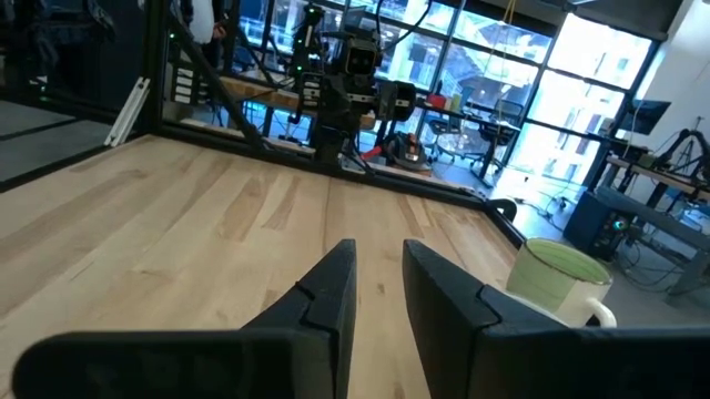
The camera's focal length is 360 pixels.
Gripper-view vertical move to the cup:
down
jaw tips to the cup forward along the gripper's axis (centimetres):
20
the cup L/R of the fingertips:
right
